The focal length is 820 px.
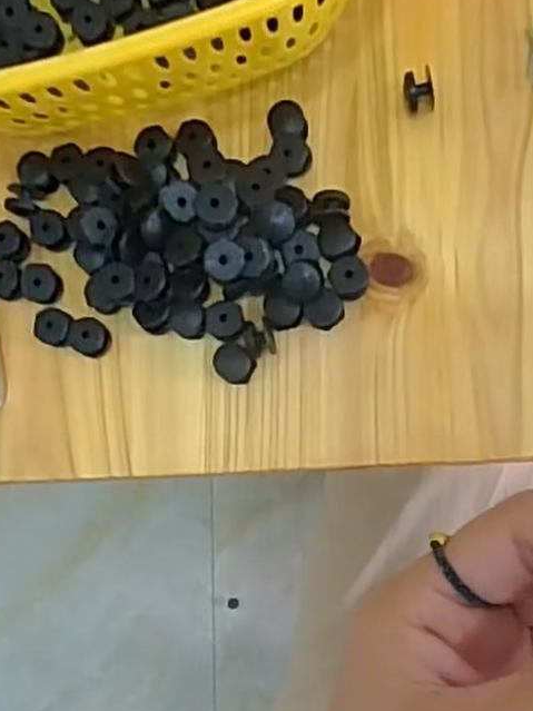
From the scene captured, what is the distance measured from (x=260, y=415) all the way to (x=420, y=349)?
61 mm

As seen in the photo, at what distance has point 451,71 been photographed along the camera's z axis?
1.007ft

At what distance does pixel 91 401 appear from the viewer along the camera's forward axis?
0.31m

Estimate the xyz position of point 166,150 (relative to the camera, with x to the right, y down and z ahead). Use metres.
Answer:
(-0.034, -0.069, 0.311)

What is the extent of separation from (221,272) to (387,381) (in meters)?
0.07

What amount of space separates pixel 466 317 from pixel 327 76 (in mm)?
101

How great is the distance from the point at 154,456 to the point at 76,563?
2.688 ft

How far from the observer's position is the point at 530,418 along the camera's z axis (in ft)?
0.90

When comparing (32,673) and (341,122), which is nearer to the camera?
(341,122)

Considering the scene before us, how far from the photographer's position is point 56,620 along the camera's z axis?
1.05 metres

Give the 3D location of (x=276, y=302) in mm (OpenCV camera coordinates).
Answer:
(4, -17, 294)

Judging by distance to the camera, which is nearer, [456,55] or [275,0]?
[275,0]

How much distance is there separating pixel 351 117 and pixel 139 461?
14.5 cm

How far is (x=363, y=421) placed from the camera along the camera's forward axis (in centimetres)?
28.7

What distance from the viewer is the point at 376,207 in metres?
0.30

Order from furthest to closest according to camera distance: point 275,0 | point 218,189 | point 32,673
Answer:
1. point 32,673
2. point 218,189
3. point 275,0

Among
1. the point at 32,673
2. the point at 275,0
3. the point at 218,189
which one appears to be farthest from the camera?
the point at 32,673

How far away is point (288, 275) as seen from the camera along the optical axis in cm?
28.7

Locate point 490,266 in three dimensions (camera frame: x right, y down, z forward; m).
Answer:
(0.078, -0.030, 0.290)

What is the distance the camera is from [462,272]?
0.29 m

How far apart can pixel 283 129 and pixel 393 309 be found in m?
0.07

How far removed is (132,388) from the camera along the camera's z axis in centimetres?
30.6
